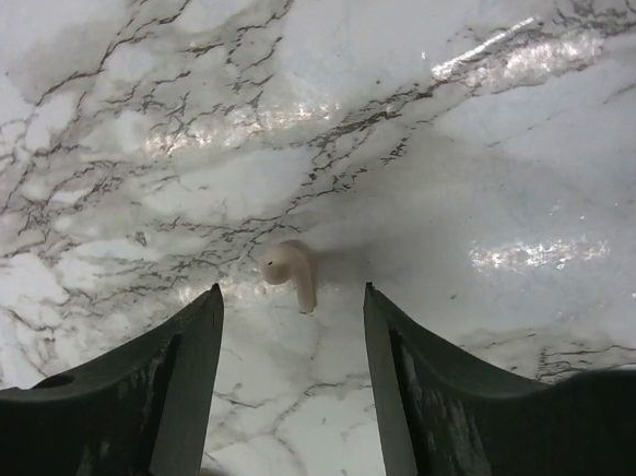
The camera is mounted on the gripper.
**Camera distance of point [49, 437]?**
5.1 centimeters.

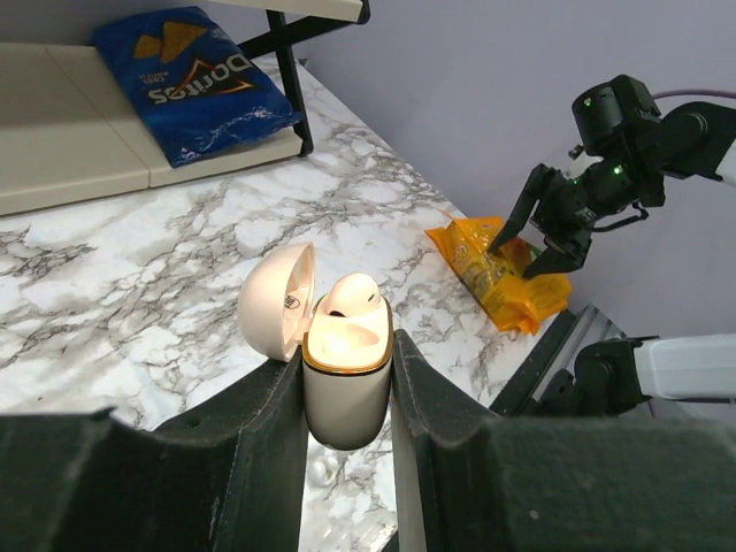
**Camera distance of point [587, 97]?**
48.2 centimeters.

